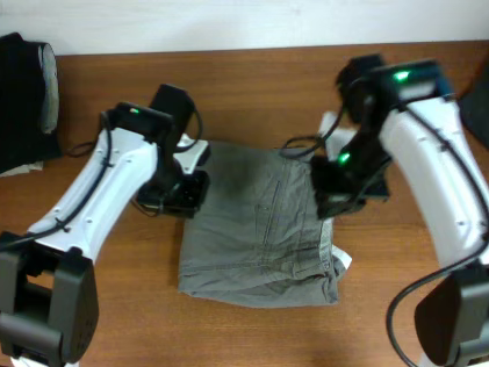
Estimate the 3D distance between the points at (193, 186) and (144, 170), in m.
0.185
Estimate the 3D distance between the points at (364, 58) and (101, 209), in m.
0.371
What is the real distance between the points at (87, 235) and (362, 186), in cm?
36.1
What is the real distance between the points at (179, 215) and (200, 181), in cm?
5.9
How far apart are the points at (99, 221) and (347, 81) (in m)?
0.359
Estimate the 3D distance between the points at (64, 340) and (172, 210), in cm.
32.4
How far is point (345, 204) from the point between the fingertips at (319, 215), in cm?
8.7
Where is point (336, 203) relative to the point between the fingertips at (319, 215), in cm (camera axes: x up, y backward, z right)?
1.6, 8.8, 0.3
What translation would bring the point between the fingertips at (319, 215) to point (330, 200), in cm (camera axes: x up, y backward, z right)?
2.1, 9.7, -0.6
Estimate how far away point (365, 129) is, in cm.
59.1
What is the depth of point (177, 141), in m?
0.662
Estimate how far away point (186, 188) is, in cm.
76.4
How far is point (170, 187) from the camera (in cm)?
73.3
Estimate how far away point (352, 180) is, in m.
0.674
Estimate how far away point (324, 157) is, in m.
0.714
